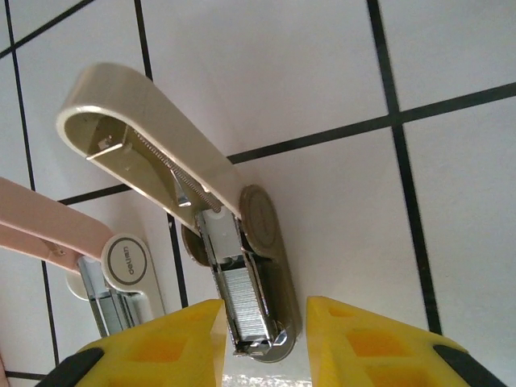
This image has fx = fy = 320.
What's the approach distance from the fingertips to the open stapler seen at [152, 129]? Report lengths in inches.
0.2 in

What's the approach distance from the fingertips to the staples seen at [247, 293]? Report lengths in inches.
0.6 in

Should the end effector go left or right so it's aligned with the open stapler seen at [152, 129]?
left

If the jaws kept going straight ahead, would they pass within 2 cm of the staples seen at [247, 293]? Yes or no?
yes

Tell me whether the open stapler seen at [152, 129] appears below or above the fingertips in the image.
above

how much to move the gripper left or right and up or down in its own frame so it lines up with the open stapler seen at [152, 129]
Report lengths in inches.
1.1 in left and 2.1 in up

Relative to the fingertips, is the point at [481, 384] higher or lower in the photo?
lower

